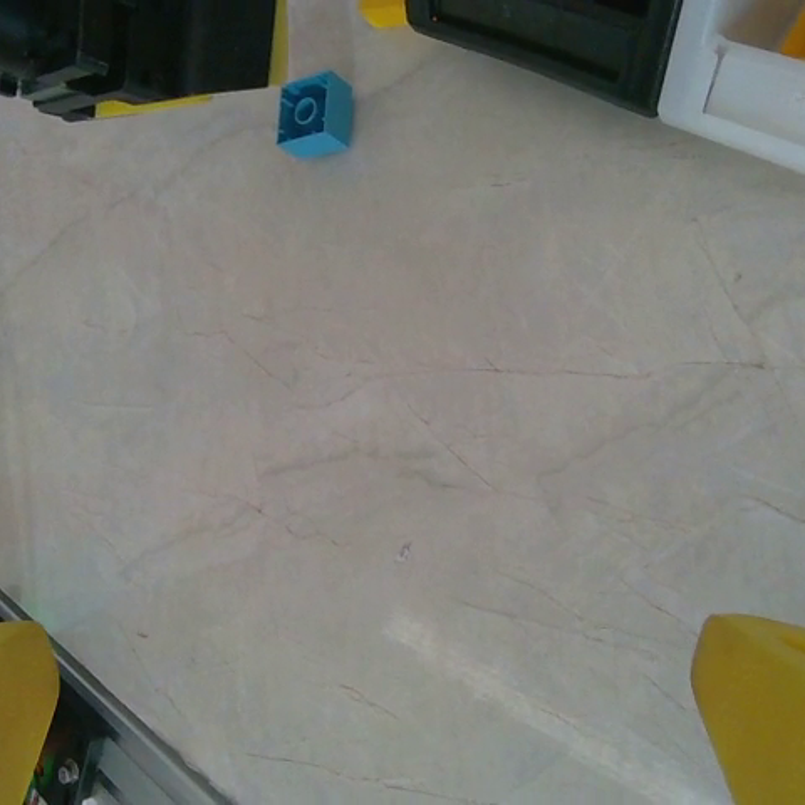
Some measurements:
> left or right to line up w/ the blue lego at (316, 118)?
Left, as far as I can tell.
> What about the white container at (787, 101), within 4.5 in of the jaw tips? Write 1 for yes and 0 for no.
0
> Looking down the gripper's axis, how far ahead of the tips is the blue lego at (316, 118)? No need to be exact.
28 cm from the fingertips.
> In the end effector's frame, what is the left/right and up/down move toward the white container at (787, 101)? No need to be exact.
It's 12 cm right and 7 cm up in the gripper's frame.
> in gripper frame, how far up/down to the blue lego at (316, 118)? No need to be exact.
The up/down offset of the blue lego at (316, 118) from the tool axis, in the gripper frame, is 6 cm up.
